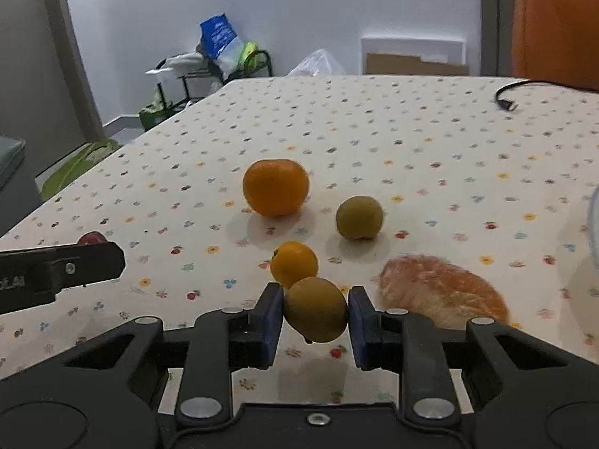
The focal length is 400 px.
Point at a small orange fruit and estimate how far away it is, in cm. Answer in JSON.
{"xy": [275, 186], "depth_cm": 24.7}
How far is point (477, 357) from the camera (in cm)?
7.7
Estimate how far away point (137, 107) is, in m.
2.469
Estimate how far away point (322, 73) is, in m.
1.621
